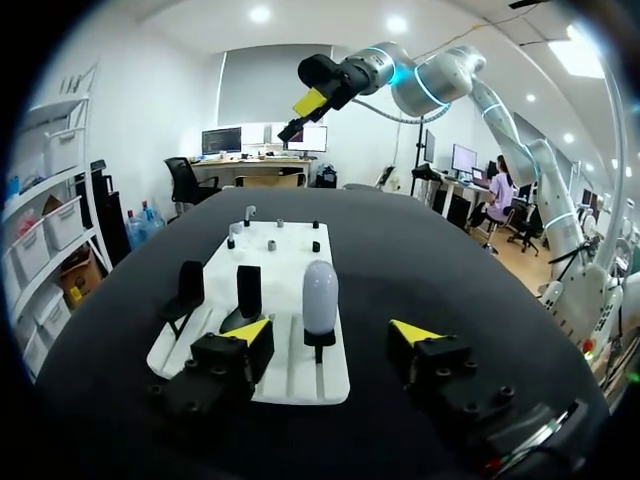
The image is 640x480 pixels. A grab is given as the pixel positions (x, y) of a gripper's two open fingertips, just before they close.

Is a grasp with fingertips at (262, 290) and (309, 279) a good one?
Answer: No

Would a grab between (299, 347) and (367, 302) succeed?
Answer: No

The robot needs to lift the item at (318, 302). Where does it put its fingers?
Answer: [[286, 311], [351, 314]]

